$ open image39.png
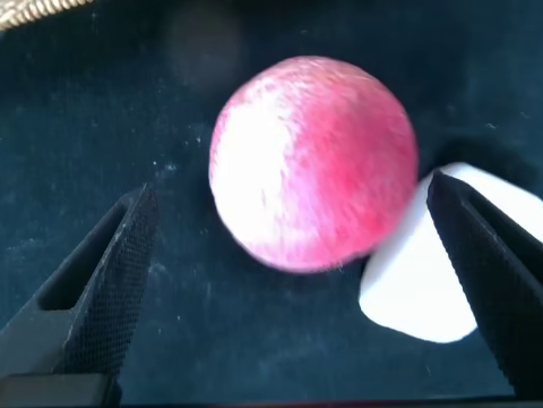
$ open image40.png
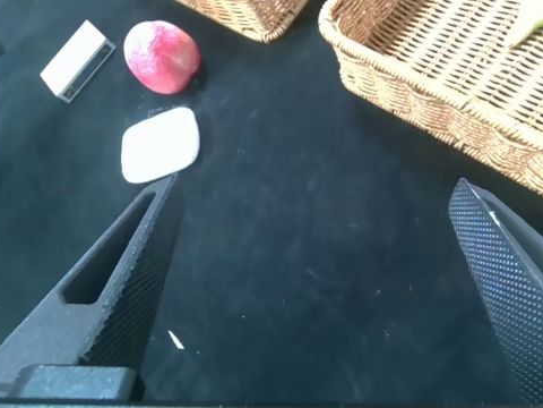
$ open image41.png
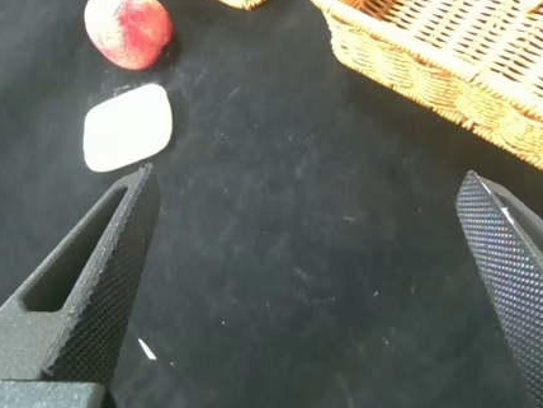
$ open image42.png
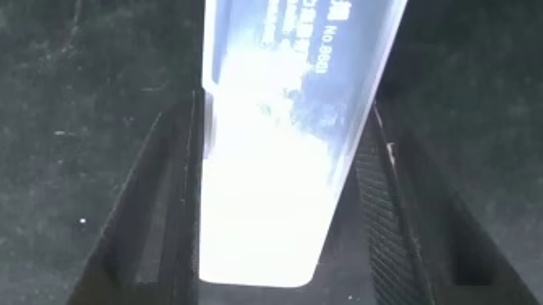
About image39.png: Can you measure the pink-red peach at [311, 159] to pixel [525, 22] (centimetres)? 11.7
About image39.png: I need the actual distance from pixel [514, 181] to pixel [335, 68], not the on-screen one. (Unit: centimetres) 12.1
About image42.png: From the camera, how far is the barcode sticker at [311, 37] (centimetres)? 10.6
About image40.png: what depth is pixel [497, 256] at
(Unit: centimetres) 9.3
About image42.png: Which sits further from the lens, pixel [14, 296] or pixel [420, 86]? pixel [14, 296]
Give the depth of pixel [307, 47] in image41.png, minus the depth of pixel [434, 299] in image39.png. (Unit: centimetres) 15.3
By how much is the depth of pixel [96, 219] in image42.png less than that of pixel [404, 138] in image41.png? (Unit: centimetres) 12.5
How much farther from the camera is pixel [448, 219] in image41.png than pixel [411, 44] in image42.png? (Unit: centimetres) 14.2
